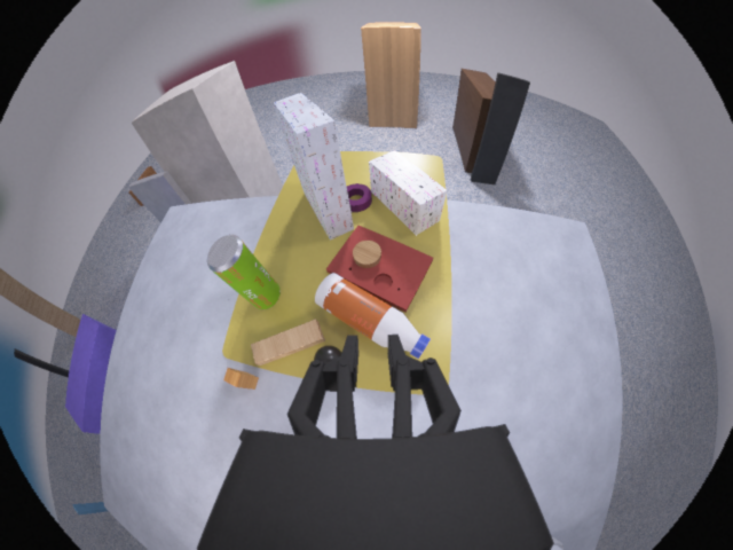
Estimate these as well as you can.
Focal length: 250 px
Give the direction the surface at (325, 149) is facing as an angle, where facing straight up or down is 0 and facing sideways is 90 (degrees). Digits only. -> 90
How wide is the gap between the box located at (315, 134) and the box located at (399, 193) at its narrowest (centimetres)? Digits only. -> 7
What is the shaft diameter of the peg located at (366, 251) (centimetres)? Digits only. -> 4
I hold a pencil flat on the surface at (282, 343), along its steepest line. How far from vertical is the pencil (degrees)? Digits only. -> 90
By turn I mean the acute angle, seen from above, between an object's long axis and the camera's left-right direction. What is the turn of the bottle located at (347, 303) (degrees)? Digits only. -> 34
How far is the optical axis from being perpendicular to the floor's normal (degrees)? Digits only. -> 62
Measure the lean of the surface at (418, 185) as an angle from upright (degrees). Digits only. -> 90
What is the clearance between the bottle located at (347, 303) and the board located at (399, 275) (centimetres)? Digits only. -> 1
